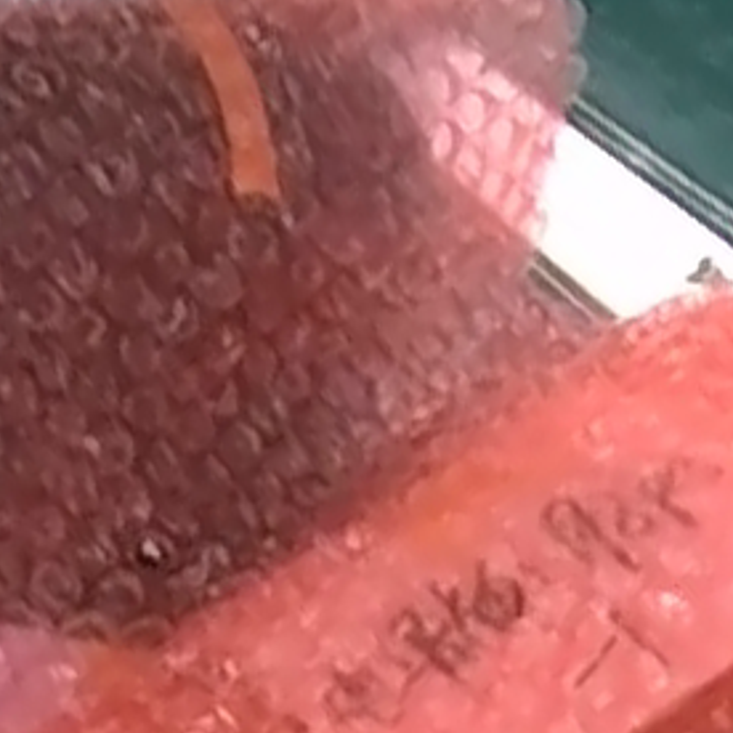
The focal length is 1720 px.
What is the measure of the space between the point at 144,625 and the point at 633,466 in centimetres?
9.0

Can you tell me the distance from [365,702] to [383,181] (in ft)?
0.423

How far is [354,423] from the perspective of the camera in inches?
14.07

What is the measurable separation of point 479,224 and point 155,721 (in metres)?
0.164

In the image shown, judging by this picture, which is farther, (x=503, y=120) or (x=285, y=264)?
(x=503, y=120)

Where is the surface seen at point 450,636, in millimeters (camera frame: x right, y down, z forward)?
(14, 44, 284)

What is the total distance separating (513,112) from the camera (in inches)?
15.50

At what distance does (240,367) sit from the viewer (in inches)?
13.47

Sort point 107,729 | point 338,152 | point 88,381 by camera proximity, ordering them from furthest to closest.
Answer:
point 338,152, point 88,381, point 107,729

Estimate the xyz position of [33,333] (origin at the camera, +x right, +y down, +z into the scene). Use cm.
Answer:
(-6.0, -0.6, 30.9)

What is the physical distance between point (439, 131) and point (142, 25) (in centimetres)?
7.0

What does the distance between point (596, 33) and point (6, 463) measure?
0.877ft

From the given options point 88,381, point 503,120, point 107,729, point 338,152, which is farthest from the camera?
point 503,120

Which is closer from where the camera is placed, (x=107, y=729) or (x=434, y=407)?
(x=107, y=729)

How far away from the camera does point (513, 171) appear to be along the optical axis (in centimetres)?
39.9

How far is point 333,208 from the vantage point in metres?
0.355

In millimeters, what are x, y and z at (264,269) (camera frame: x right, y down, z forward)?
(-20, -19, 346)

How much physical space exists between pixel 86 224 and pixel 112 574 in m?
0.065

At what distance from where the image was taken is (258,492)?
33.5cm

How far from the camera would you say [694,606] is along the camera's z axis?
28.1 cm

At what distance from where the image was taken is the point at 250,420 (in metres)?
0.342

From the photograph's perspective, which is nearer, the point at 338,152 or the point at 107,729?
the point at 107,729

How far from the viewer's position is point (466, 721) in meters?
0.265
